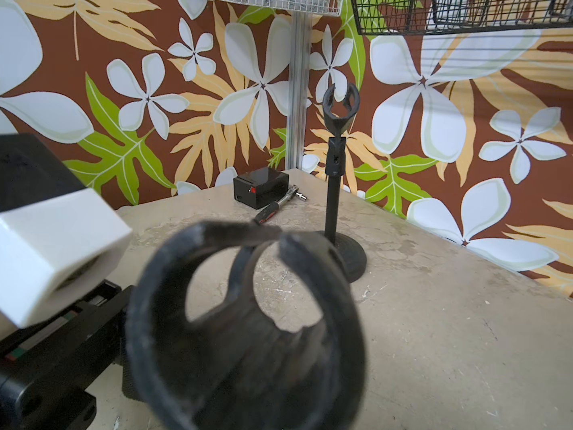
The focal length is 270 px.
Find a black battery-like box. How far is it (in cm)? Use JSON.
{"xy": [262, 185], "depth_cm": 54.1}
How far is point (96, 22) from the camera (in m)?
0.447
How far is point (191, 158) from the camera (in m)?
0.638
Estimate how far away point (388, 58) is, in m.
0.508
